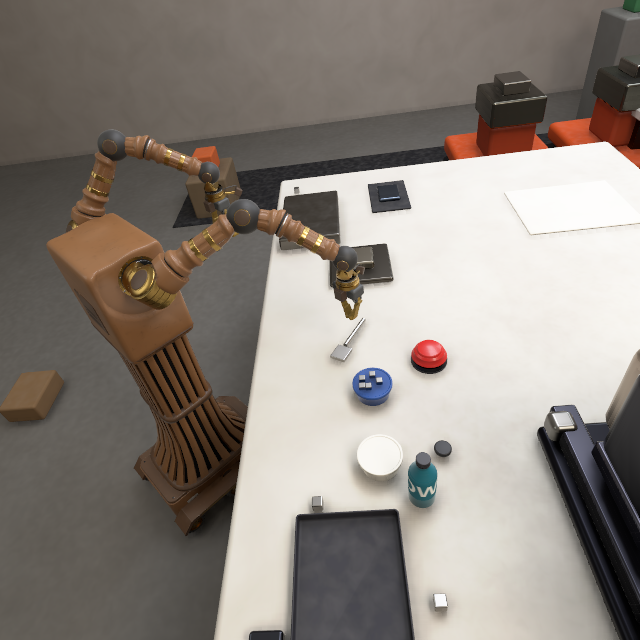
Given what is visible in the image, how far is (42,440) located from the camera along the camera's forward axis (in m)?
2.46

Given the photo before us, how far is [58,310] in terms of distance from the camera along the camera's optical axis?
10.903 feet

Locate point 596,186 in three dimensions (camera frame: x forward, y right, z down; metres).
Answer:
(2.004, 1.212, -0.585)

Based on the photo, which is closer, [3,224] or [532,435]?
[532,435]

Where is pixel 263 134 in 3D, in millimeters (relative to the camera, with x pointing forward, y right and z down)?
(5424, -670, -2200)

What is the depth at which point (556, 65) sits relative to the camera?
16.461ft

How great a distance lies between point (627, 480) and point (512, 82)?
9.688 ft

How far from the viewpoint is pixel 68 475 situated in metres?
2.27

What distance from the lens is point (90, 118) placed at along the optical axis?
213.10 inches

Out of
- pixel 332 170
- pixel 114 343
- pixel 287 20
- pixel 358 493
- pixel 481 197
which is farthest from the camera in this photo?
pixel 287 20

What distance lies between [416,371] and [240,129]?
4.94m

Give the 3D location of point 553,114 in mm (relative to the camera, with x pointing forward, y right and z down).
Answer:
(4757, 2429, -2138)

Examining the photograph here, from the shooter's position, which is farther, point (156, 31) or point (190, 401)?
point (156, 31)

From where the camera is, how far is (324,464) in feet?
3.91

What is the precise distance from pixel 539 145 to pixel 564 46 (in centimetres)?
234.1

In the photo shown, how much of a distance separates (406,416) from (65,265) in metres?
1.06

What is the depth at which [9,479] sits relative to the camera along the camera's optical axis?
230.2 centimetres

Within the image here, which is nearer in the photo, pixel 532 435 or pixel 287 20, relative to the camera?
pixel 532 435

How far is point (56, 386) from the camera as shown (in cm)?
267.7

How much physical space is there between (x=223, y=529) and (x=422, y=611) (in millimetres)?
1259

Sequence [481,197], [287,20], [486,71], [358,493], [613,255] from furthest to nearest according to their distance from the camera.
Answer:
[486,71] → [287,20] → [481,197] → [613,255] → [358,493]

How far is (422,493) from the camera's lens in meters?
1.02

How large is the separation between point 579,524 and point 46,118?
6.49m
